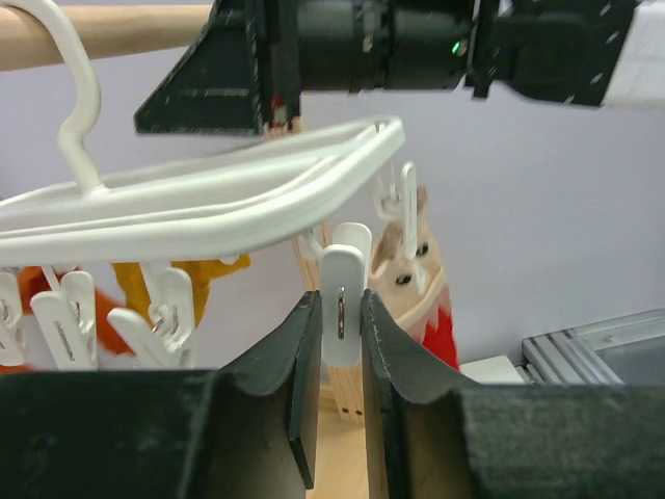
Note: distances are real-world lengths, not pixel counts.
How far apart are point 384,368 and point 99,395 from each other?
55 millimetres

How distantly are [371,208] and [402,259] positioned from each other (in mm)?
361

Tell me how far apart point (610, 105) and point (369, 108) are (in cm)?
33.7

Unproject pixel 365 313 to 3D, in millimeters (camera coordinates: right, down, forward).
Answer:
(8, 19, 121)

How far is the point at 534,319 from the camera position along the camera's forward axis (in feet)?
2.27

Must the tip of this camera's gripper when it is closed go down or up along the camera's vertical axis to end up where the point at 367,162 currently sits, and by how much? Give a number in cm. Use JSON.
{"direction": "up", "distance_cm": 5.4}

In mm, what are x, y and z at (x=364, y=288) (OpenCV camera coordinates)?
(9, 13, 139)

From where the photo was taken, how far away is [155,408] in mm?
33

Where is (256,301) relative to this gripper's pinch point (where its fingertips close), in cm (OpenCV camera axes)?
(-12.9, 6.2, 49.0)

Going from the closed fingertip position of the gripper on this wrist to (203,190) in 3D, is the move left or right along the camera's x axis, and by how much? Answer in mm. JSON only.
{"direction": "left", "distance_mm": 61}

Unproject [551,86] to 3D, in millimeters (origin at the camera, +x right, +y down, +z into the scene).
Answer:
(123, -94, 231)

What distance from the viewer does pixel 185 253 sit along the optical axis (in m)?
0.13

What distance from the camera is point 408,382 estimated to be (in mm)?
72

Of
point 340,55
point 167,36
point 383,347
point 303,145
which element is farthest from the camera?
point 167,36

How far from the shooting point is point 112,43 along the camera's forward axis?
24.3 cm

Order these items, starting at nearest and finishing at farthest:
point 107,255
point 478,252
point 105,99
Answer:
1. point 107,255
2. point 105,99
3. point 478,252

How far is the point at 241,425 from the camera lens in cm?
4.4

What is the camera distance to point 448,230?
24.15 inches

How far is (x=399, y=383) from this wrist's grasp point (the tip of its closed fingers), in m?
0.08

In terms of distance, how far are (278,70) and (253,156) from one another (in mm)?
63

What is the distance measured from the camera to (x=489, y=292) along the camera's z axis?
663 millimetres

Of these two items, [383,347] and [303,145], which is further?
[303,145]

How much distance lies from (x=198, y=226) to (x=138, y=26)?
199 mm

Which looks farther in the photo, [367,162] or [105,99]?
[105,99]

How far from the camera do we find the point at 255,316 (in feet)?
2.13

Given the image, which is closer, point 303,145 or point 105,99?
point 303,145

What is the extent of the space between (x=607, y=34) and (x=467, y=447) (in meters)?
0.27
